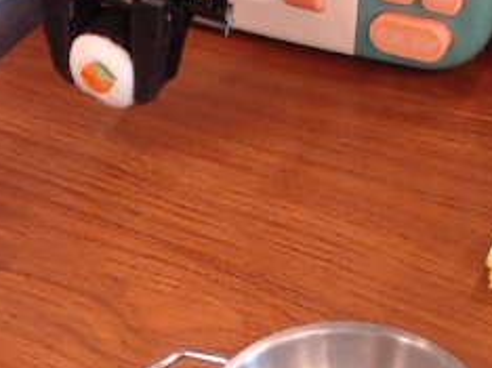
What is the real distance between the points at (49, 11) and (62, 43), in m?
0.015
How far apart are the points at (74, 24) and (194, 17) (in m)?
0.057
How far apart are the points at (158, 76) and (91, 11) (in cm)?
4.8
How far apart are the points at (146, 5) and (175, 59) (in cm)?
4.4
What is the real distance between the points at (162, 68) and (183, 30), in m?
0.018
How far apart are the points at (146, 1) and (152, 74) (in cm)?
3.2
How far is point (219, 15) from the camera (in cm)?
50.9
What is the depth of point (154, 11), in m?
0.507
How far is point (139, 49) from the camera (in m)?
0.521
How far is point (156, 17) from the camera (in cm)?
50.8
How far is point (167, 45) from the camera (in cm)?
51.6
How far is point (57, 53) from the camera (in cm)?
53.8
